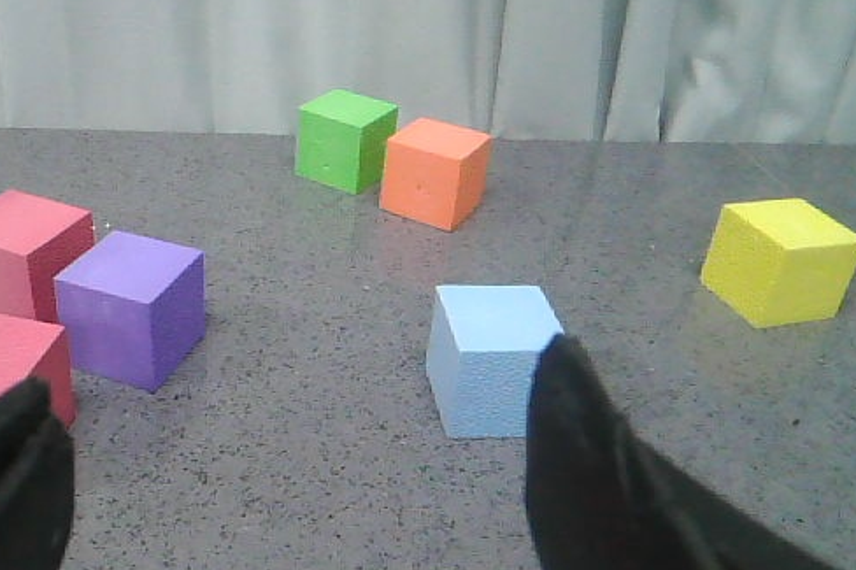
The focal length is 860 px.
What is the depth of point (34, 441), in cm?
9.7
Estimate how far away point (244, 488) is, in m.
0.423
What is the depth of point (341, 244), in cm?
62.8
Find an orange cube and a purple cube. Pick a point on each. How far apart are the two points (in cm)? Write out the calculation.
Orange cube: pixel (435, 165), depth: about 63.1 cm
Purple cube: pixel (132, 293), depth: about 45.6 cm
Gap in the image plane: about 20.4 cm
Depth gap = 63.1 - 45.6 = 17.5 cm
Distance = sqrt(gap in the image plane^2 + depth gap^2) = sqrt(20.4^2 + 17.5^2) = 26.9 cm
